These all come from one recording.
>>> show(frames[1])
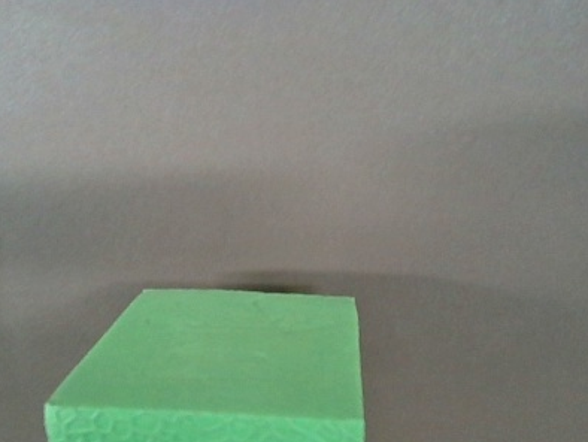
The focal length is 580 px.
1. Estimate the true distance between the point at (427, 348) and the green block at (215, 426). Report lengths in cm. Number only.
10.8
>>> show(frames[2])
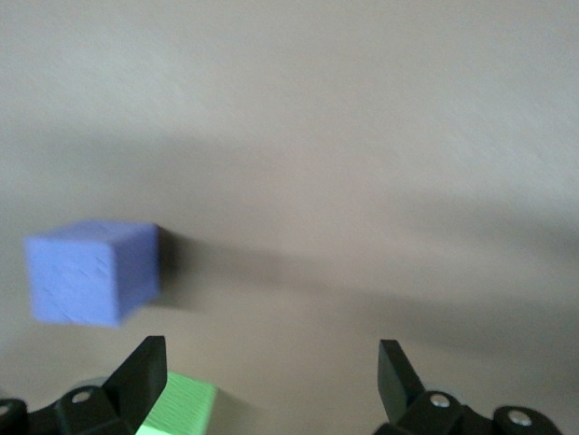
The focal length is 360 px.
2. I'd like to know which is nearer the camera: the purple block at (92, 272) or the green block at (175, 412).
purple block
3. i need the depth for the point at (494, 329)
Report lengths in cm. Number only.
26.8
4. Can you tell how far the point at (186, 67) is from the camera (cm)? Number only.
26.0
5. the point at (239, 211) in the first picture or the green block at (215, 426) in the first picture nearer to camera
green block at (215, 426) in the first picture
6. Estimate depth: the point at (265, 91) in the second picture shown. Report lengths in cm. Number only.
25.6
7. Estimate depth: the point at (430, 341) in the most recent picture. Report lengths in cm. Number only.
27.7
